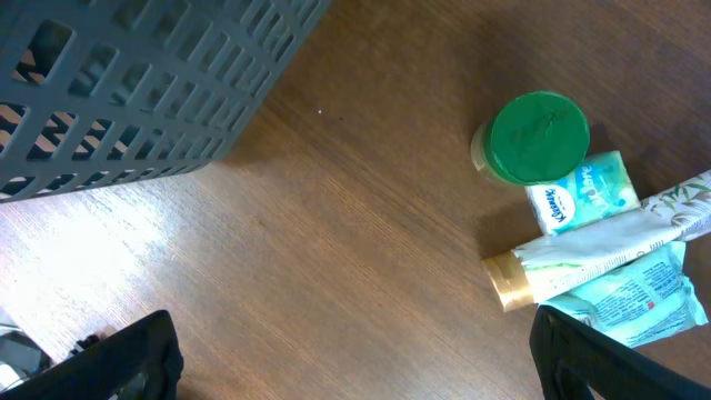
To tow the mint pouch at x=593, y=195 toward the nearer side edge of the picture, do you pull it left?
no

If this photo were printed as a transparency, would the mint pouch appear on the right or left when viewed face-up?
right

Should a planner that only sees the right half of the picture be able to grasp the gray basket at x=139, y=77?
no

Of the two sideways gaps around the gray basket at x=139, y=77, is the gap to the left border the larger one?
no

